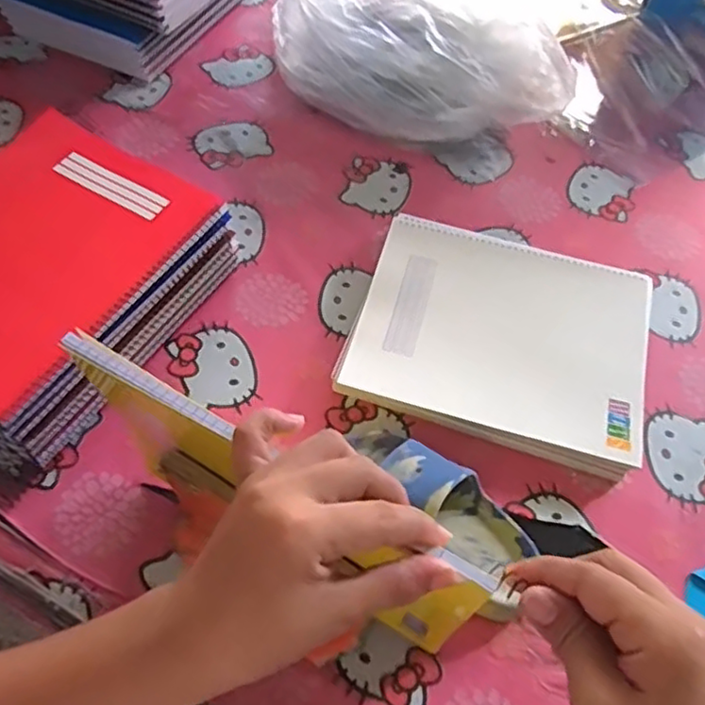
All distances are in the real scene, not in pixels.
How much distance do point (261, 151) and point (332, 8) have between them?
0.550 feet

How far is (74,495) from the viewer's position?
1.715 ft

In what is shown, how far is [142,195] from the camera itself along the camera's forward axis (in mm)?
582

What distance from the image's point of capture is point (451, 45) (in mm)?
656

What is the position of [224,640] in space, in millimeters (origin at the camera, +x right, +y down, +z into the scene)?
(-50, 113, 265)

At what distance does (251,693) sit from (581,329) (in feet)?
1.283

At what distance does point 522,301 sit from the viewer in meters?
0.602

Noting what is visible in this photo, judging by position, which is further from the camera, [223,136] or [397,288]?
[223,136]

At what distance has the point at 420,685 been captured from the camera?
17.98 inches

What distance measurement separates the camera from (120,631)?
286mm

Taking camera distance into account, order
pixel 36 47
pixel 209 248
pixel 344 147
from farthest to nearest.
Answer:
pixel 36 47 → pixel 344 147 → pixel 209 248

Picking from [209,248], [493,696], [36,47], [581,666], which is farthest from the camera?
[36,47]

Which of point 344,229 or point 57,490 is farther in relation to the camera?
point 344,229

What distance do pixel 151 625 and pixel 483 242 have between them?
1.536 feet

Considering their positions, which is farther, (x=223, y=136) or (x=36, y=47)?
(x=36, y=47)

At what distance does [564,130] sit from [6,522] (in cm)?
69.7

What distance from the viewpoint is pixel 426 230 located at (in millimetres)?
633

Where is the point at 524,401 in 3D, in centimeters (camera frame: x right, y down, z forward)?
(14.4, 4.1, 54.7)

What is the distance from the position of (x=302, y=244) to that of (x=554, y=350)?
263 mm

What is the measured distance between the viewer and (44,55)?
0.787 m

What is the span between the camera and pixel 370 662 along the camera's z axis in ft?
1.520

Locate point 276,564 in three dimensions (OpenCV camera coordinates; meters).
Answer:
(-0.030, 0.083, 0.261)

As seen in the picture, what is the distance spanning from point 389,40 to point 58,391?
46.7 centimetres
